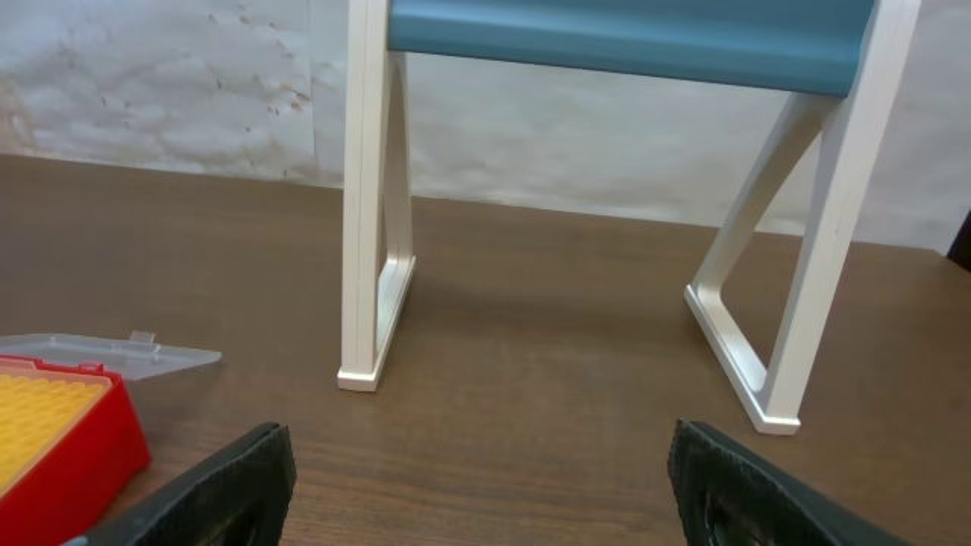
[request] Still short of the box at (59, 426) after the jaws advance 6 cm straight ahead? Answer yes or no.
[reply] Yes
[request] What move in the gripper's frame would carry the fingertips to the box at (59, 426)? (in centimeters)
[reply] 19.5 left, then 9.4 down, then 8.9 forward
